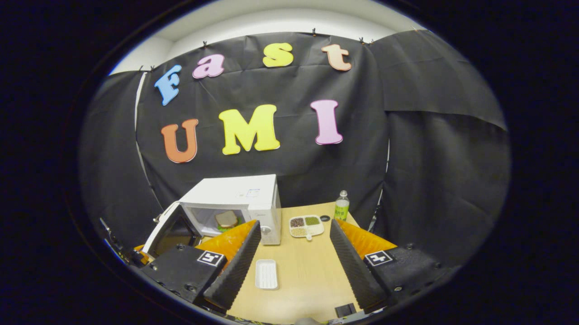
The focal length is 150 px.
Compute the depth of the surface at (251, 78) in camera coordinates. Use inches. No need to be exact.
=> Close to 28 inches.
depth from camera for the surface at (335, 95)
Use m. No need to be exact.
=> I'd say 0.76 metres.
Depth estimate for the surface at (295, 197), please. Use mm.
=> Estimated at 942 millimetres.
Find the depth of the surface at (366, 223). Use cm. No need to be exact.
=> The surface at (366, 223) sits about 108 centimetres away.
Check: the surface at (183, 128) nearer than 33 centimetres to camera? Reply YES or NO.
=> NO
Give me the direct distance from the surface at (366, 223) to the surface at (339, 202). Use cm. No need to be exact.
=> The distance is about 79 centimetres.
